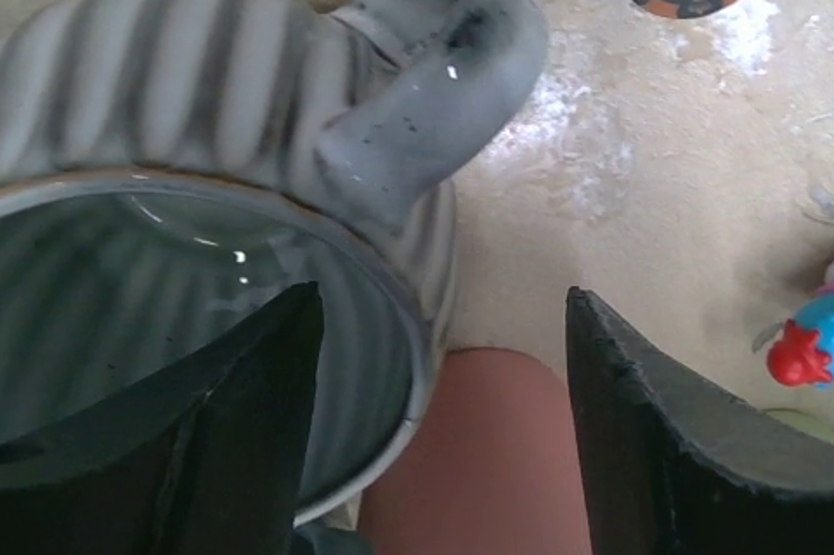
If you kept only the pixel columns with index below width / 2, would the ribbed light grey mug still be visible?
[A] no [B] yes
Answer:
[B]
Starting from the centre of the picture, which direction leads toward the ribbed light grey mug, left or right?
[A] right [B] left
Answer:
[B]
